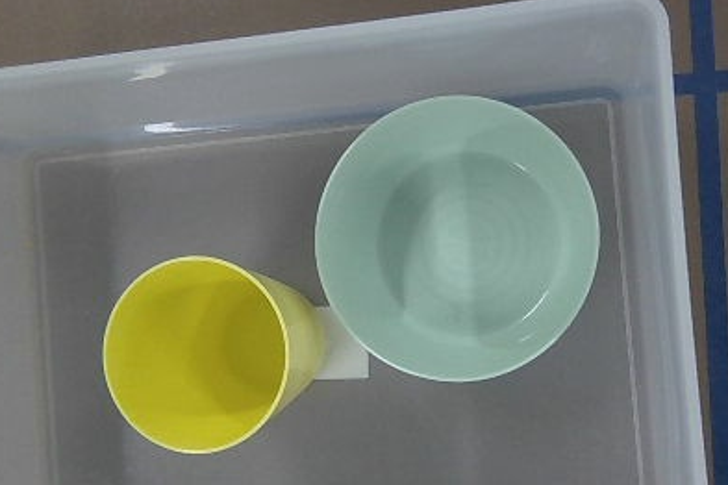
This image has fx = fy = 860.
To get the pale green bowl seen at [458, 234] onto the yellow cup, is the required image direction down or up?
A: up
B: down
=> B
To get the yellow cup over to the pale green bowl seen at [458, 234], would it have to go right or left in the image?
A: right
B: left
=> A
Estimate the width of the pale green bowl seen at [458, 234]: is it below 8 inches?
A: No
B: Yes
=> B
